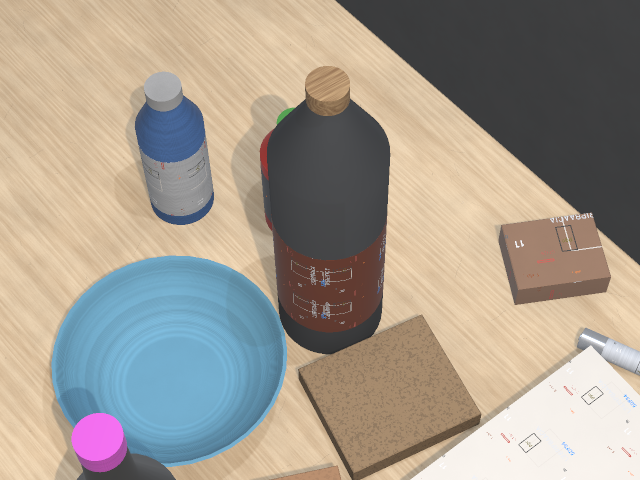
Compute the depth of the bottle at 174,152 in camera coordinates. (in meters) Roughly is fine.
About 1.14 m.
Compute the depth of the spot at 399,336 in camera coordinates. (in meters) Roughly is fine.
About 1.15 m.
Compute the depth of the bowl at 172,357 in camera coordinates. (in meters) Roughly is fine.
About 1.17 m.
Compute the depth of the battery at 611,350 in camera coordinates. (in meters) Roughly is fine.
About 1.15 m.
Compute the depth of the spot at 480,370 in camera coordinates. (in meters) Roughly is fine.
About 1.16 m.
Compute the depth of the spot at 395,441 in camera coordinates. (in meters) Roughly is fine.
About 1.10 m.
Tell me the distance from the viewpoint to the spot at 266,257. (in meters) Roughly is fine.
About 1.22 m.
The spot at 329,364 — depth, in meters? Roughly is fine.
About 1.14 m.
